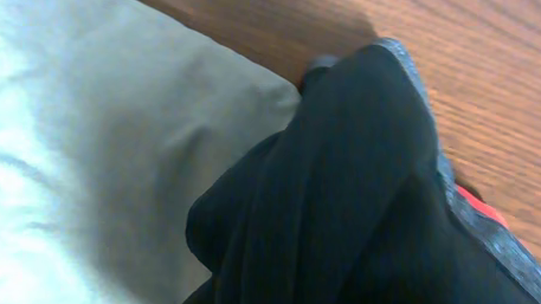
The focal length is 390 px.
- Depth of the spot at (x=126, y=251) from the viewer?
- Approximately 19.9 cm.
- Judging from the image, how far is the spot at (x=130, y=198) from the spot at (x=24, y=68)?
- Close to 8.8 cm.
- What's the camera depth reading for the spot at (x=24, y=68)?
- Roughly 19.7 cm from the viewpoint.
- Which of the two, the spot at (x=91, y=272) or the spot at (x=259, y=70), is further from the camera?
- The spot at (x=259, y=70) lies farther out.
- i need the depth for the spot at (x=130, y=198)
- It's about 20.3 cm away.
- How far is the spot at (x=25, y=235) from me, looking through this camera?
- About 18.8 cm.
